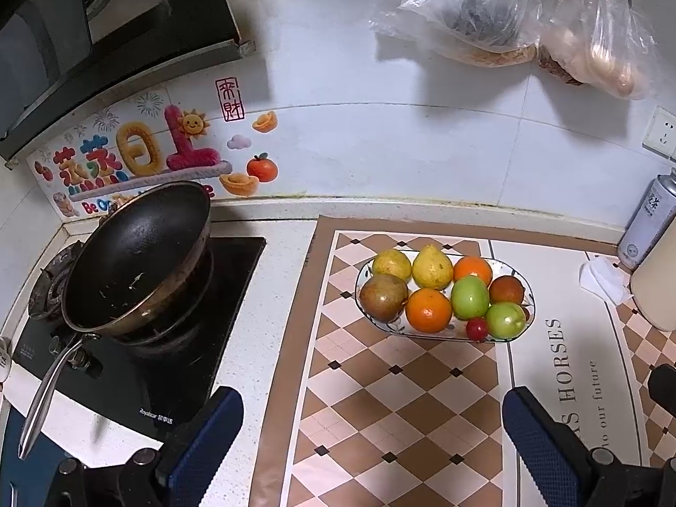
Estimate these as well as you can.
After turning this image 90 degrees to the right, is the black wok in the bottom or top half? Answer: top
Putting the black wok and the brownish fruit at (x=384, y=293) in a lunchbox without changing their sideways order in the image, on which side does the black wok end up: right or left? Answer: left
